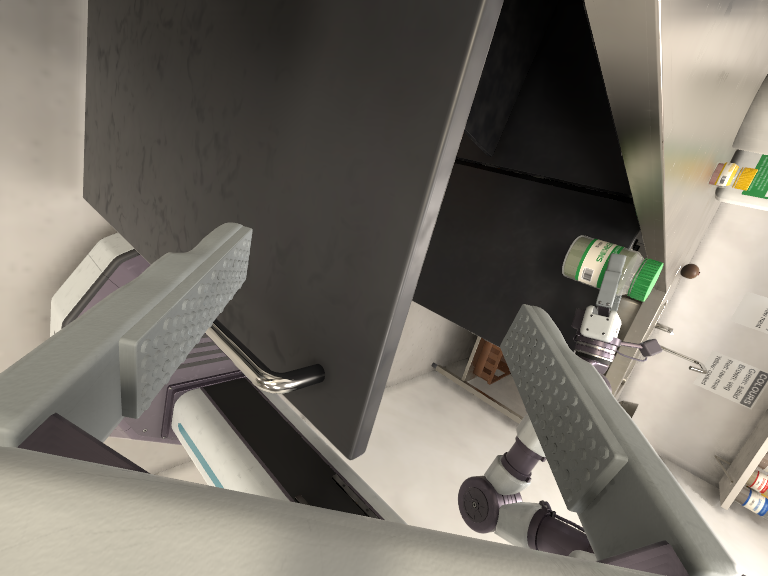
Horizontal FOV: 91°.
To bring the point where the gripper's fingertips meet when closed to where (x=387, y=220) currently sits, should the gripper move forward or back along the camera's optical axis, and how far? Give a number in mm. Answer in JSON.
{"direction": "forward", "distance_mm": 84}

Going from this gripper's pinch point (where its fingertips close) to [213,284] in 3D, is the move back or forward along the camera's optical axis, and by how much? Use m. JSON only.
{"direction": "back", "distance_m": 0.038}

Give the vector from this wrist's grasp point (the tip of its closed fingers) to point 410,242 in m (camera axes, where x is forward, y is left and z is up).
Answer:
(0.074, -0.015, 0.028)

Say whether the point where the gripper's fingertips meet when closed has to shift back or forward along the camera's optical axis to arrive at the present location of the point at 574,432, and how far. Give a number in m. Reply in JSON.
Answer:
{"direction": "back", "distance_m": 0.045}

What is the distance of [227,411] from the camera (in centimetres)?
77.2

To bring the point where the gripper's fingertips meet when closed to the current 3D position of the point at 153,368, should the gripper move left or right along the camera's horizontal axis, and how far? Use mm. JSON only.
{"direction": "left", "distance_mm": 52}

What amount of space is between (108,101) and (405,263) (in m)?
0.616

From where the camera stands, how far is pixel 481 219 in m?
0.967

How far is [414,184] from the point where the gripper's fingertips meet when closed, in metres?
0.094

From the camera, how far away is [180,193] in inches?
16.66

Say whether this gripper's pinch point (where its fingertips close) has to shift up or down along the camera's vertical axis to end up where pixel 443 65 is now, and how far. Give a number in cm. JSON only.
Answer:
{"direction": "up", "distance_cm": 11.9}

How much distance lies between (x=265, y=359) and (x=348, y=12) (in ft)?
0.871

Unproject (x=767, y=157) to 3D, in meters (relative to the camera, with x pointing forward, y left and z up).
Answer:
(1.079, -1.094, 0.372)

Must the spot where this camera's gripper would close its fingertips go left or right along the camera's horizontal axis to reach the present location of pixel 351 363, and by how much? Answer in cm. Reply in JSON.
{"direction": "left", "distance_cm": 2.3}

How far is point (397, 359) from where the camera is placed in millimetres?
1948

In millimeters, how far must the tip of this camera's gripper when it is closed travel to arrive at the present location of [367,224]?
104

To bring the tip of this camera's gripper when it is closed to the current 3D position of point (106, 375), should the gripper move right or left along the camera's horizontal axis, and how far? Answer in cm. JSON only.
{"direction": "left", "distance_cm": 5.4}

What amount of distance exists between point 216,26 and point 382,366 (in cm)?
34.8

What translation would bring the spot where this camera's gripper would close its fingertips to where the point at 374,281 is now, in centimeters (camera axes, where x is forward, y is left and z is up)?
(9.4, 0.7, 0.6)

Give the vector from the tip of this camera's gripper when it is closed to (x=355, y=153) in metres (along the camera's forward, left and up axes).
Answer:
(0.098, 0.019, 0.088)
